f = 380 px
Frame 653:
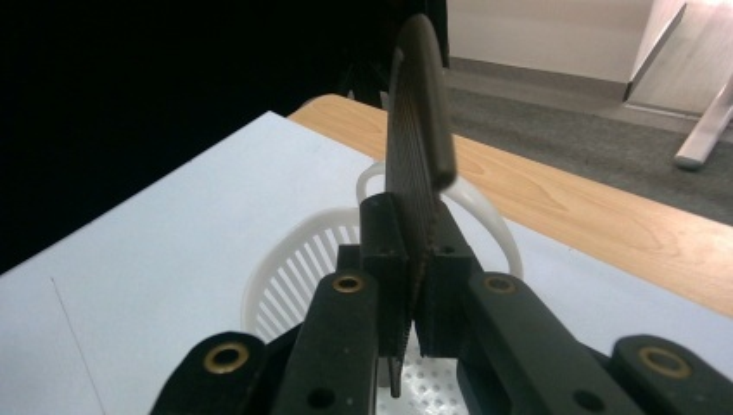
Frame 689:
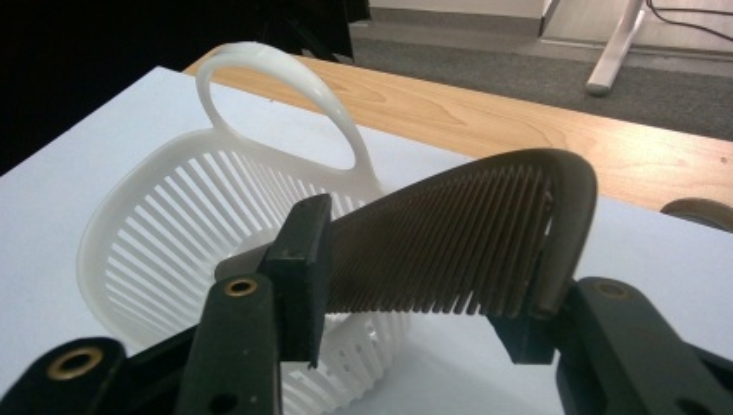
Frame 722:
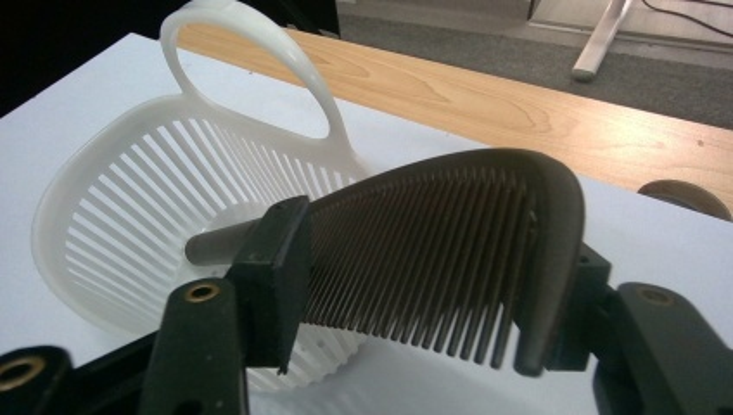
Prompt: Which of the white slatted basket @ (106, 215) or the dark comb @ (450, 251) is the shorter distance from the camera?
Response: the dark comb

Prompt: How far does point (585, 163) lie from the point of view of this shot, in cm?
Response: about 26.0 centimeters

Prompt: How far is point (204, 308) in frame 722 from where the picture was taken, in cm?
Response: about 6.3 centimeters

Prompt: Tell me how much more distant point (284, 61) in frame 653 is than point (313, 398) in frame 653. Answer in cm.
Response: about 114.4 centimeters

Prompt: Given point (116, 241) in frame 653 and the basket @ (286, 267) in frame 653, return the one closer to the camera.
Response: the basket @ (286, 267) in frame 653

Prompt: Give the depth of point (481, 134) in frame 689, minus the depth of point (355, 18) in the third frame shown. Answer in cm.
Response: -130.8 centimeters

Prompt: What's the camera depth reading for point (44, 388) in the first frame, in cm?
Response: about 27.4 centimeters

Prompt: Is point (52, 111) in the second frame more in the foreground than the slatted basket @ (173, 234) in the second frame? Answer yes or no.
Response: no

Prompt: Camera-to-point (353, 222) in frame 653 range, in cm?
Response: about 21.3 centimeters

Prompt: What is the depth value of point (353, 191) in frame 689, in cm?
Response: about 15.5 centimeters

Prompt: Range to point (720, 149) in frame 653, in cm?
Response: about 114.9 centimeters

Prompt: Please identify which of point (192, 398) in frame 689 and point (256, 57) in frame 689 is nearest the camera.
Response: point (192, 398) in frame 689

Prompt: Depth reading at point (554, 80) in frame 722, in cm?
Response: about 122.3 centimeters

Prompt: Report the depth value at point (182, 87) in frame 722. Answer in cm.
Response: about 16.7 centimeters

